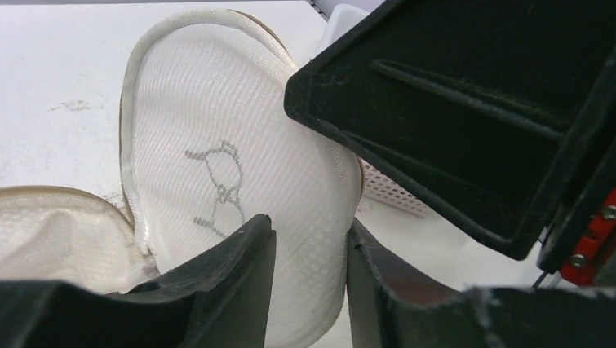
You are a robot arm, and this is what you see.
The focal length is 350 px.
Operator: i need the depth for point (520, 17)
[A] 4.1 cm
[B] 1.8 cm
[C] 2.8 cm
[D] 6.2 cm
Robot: [D]
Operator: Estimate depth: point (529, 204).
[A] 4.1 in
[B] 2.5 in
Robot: [B]
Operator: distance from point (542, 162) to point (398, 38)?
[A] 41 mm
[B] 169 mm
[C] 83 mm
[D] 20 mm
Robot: [A]
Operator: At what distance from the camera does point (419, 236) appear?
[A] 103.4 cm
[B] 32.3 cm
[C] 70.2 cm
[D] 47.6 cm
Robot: [D]
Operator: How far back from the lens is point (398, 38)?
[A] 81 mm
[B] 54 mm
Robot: [A]
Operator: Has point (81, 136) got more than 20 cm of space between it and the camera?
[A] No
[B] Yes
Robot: [B]
